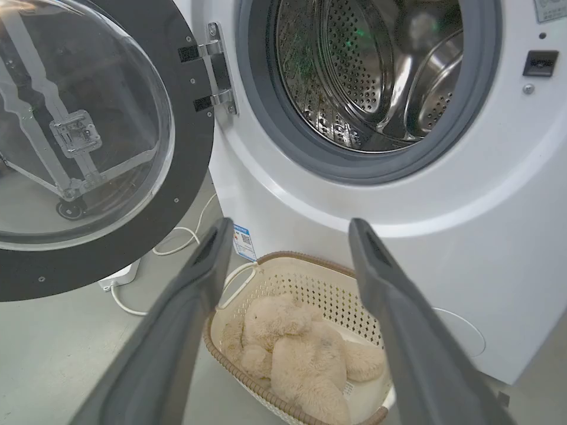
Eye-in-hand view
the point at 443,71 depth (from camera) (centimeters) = 60.1
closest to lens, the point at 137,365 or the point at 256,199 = point at 137,365
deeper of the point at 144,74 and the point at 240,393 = point at 240,393
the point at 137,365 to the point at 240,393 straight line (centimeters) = 54.1
